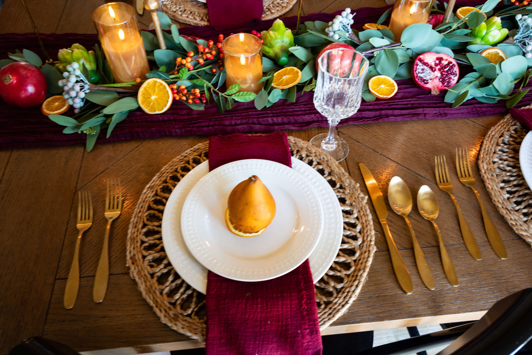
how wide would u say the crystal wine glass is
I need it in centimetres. roughly 8.0 cm
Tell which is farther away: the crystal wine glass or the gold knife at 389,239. Looks like the crystal wine glass.
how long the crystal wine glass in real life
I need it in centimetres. Best guess, 18.2 cm.
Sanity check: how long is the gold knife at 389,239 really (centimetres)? It's 20.8 cm long.
